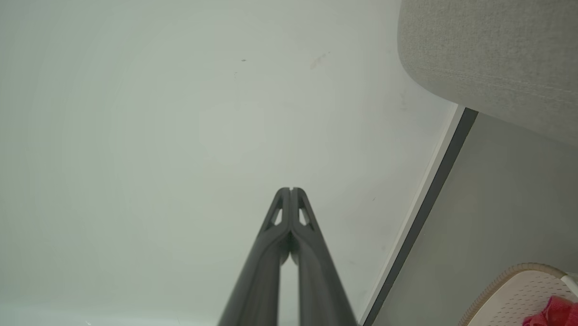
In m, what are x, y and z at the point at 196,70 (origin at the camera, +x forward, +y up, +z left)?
(0.533, 0.205, 0.206)

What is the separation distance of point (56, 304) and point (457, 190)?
5.008 feet

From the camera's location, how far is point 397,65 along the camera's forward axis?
540 millimetres

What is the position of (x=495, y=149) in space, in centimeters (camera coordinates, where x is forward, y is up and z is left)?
(53.0, 3.3, -48.9)

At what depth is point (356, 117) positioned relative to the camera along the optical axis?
1.930 ft

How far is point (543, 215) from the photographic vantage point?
40.6 cm

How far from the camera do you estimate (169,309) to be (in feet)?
2.96

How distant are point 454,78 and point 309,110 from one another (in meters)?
0.34

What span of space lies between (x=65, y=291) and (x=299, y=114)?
1.11 meters

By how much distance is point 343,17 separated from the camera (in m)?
0.50

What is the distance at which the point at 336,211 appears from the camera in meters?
0.71

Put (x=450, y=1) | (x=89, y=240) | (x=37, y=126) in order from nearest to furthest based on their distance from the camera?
1. (x=450, y=1)
2. (x=37, y=126)
3. (x=89, y=240)

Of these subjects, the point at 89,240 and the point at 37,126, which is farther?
the point at 89,240

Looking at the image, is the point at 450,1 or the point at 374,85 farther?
the point at 374,85

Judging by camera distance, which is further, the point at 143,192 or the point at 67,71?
the point at 143,192

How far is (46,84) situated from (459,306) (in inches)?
45.35

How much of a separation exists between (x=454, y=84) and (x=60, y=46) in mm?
740

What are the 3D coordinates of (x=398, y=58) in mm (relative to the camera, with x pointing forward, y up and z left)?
(534, 235, -246)

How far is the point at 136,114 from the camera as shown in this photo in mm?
569

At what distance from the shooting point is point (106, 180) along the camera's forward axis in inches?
25.25

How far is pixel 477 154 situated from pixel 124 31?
0.87 meters

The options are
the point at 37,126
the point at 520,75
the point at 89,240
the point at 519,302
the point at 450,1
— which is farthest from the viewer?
the point at 89,240

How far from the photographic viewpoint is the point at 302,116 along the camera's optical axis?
58.4 cm
